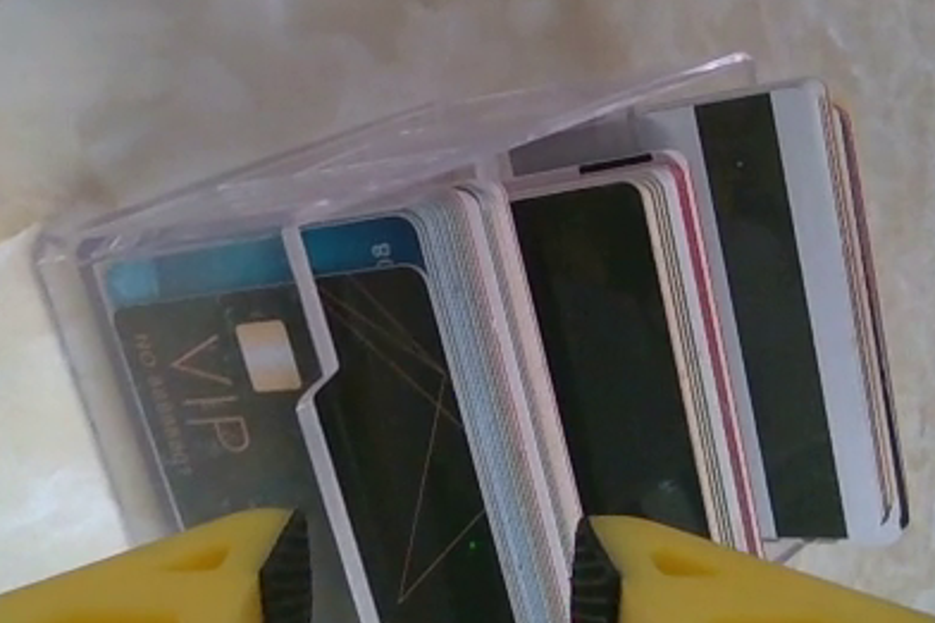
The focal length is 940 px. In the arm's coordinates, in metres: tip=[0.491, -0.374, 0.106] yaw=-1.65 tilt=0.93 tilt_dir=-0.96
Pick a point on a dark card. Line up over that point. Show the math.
Dark card: pixel (203, 399)
Going straight down, the gripper lands at: (74, 453)
Error right in the picture ≈ 0.010 m
Error up in the picture ≈ 0.010 m
Picture right, in the arm's axes = (cos(yaw), sin(yaw)) = (cos(-1.65), sin(-1.65)) = (-0.079, -0.997)
Picture up, in the arm's axes = (-sin(yaw), cos(yaw)) = (0.997, -0.079)
Move = error right · picture right + error up · picture up = 0.010 · (-0.079, -0.997) + 0.010 · (0.997, -0.079) = (0.009, -0.011) m
New position = tip + move = (0.491, -0.374) + (0.009, -0.011) = (0.500, -0.385) m
Distance to move = √(0.009² + (-0.011)²) = 0.014 m
Lined up to begin with (within 0.02 m)? 0.014 < 0.02, so yes
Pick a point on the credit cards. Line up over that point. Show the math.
Credit cards: pixel (642, 352)
Going straight down, the gripper lands at: (74, 453)
Error right in the picture ≈ 0.063 m
Error up in the picture ≈ 0.017 m
Picture right, in the arm's axes = (cos(yaw), sin(yaw)) = (cos(-1.65), sin(-1.65)) = (-0.079, -0.997)
Picture up, in the arm's axes = (-sin(yaw), cos(yaw)) = (0.997, -0.079)
Move = error right · picture right + error up · picture up = 0.063 · (-0.079, -0.997) + 0.017 · (0.997, -0.079) = (0.012, -0.064) m
New position = tip + move = (0.491, -0.374) + (0.012, -0.064) = (0.503, -0.438) m
Distance to move = √(0.012² + (-0.064)²) = 0.065 m
Lined up to begin with (within 0.02 m)? 0.065 ≥ 0.02, so no
